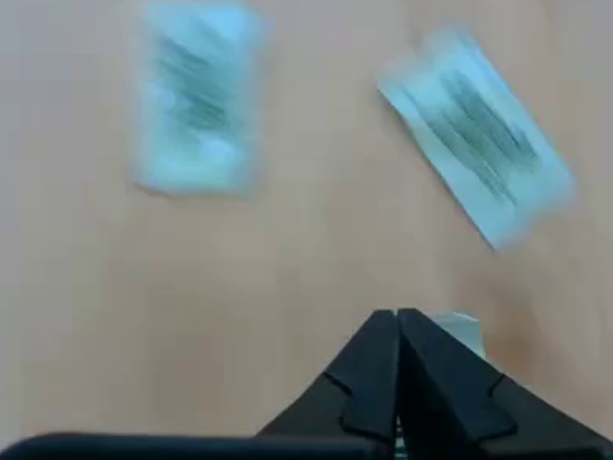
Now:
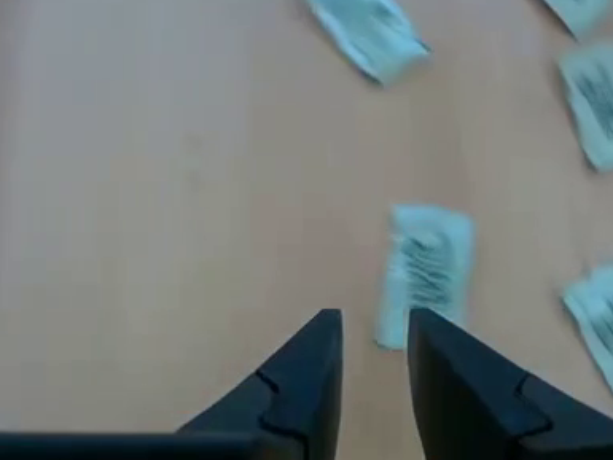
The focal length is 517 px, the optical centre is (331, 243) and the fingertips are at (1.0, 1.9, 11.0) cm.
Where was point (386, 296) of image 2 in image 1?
[149, 127]
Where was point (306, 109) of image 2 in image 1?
out of view
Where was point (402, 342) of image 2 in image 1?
[183, 187]
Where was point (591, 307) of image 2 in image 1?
[424, 99]
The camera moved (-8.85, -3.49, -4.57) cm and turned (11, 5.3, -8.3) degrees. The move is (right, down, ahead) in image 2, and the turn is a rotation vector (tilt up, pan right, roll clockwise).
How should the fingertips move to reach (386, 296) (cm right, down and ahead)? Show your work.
In image 1: (149, 127)
Lens distortion: small
Without the rotation = (149, 127) rotated by (-11, -5.3, 8.3) degrees = (112, 197)
Disparity in x = 112 − 386 = -274 px
Pixels from centre = 112 − 331 = -219 px
Depth = (focal length × move right − pixels from centre × move ahead) / disparity = (517 × (-8.85) − (-219) × (-4.57)) / (-274) = (-4575.45 − 1000.83) / (-274) = -5576.28 / (-274) = 20.4 cm
Right of the camera = (x − centre x) × depth / focal length = (386 − 331) × 20.4 / 517 = 2.2 cm
Down from the camera = (y − centre y) × depth / focal length = (296 − 243) × 20.4 / 517 = 2.1 cm
From the fingertips = (right, down, depth) − fingertips = (2.2, 2.1, 20.4) − (1.0, 1.9, 11.0) = (1.2, 0.2, 9.4) cm
Would the fingertips close on that exact spot? no
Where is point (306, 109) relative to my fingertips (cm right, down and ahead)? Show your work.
In image 1: out of view, so can't triangulate
Estimated depth ≈ 21.7 cm
Right of the camera = (x − centre x) × depth / focal length = (306 − 331) × 21.7 / 517 = -1.0 cm
Down from the camera = (y − centre y) × depth / focal length = (109 − 243) × 21.7 / 517 = -5.6 cm
From the fingertips = (right, down, depth) − fingertips = (-1.0, -5.6, 21.7) − (1.0, 1.9, 11.0) = (-2.0, -7.5, 10.7) cm
Would the fingertips close on that exact spot? no
